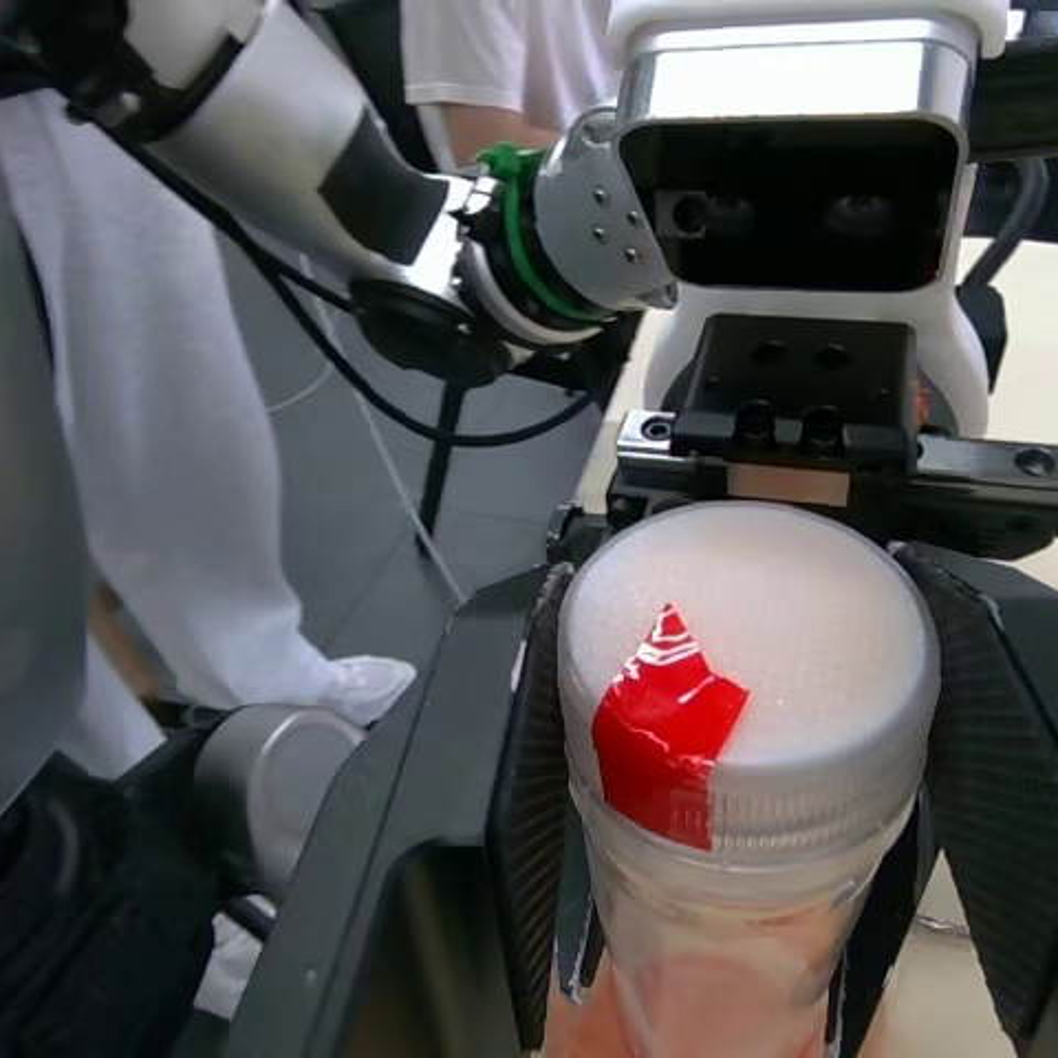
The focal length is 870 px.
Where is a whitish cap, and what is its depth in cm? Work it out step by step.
Position in the image: (739, 660)
Endpoints: (560, 682), (937, 682)
Span in the image = 937 − 560 = 377 px
Real span ≈ 3.4 cm
Distance from the camera = focal length × real span ÷ span in the image = 870 × 3.4 ÷ 377 = 7.8 cm
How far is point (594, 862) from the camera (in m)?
0.092
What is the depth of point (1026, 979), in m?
0.065
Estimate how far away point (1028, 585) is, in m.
0.078
